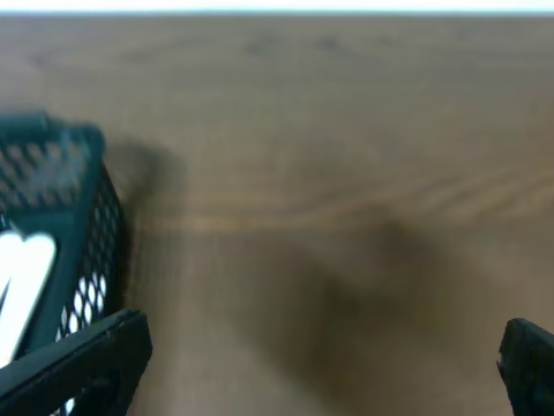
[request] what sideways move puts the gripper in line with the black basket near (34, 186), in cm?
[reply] 22.0 cm to the left
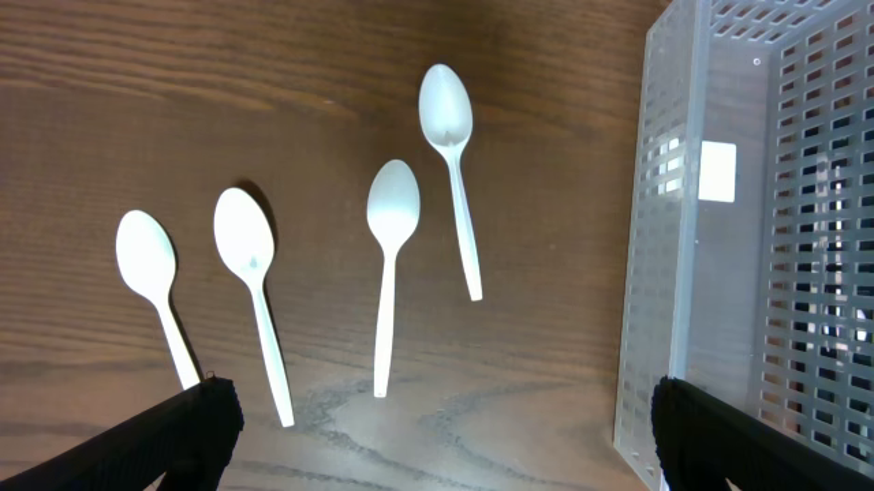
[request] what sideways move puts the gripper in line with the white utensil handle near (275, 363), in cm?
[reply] 11.5 cm to the left
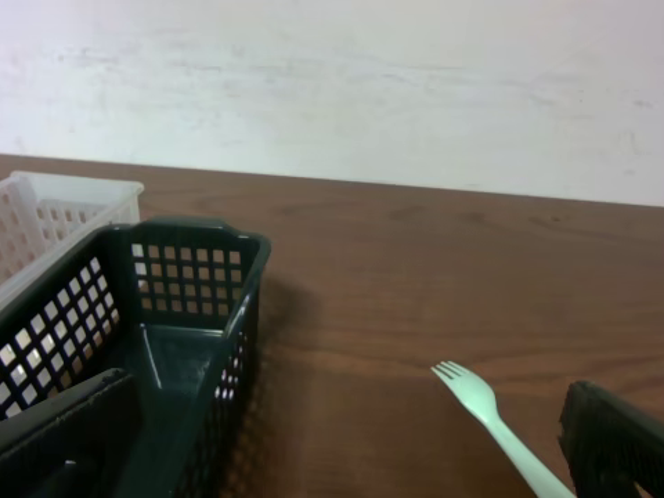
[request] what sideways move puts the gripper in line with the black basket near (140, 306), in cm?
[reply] 16.1 cm to the left
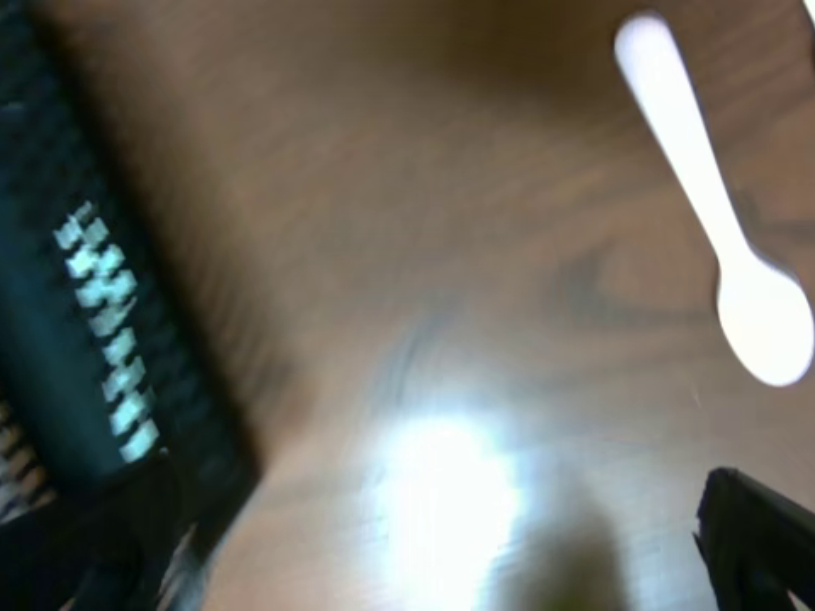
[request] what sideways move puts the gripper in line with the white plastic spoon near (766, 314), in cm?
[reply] 13.7 cm to the right
